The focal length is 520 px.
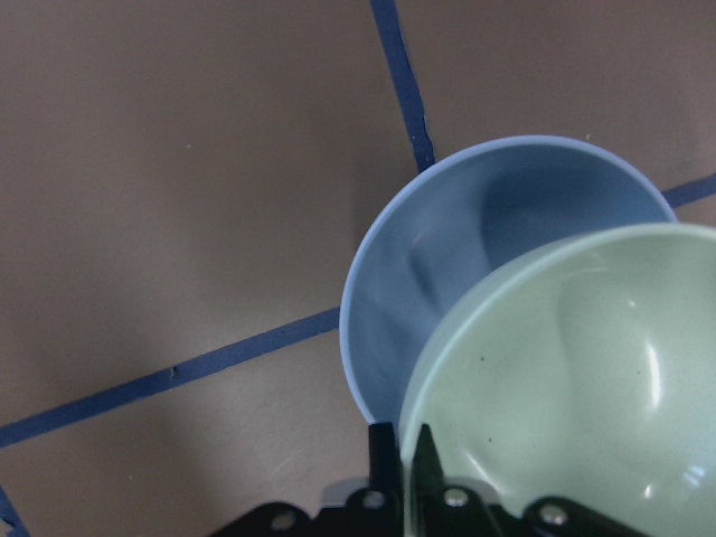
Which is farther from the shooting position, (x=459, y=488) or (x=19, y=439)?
(x=19, y=439)

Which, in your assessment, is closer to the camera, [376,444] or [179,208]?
[376,444]

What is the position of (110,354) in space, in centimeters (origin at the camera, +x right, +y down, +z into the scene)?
(-11.6, 4.0, 24.1)

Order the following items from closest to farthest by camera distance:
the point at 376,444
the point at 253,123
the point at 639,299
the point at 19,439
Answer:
the point at 376,444 → the point at 639,299 → the point at 253,123 → the point at 19,439

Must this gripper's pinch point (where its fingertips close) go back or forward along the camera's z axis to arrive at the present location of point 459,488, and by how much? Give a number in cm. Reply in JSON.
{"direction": "back", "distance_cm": 4.5}

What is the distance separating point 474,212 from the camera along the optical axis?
0.239 metres

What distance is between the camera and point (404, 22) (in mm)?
222

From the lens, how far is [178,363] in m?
0.245

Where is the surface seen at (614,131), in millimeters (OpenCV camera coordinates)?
(118, -64, 241)

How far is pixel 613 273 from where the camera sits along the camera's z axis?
0.558ft

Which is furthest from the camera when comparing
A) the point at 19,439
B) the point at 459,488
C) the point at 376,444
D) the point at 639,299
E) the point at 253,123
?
the point at 19,439

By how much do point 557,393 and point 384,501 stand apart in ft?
0.327

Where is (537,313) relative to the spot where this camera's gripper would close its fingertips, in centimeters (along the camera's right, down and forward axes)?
(4.9, -4.2, 1.8)

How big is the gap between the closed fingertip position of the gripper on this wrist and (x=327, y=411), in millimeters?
103

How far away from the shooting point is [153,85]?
8.56 inches

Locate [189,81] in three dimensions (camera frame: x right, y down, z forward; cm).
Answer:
(-7.2, -7.9, 21.8)

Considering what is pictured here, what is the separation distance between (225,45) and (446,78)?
0.095 meters

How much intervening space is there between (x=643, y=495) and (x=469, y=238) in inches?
4.80

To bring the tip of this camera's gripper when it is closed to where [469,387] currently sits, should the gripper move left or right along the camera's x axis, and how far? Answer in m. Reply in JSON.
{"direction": "right", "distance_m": 0.026}

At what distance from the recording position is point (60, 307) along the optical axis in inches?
9.19

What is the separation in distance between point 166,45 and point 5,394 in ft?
0.573

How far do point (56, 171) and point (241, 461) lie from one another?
0.159 m

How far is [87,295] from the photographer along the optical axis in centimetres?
23.4

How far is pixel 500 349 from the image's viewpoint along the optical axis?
0.587 feet

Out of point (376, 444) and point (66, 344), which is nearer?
point (376, 444)

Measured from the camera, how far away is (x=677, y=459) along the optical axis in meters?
0.186

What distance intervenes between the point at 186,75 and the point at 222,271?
85 mm
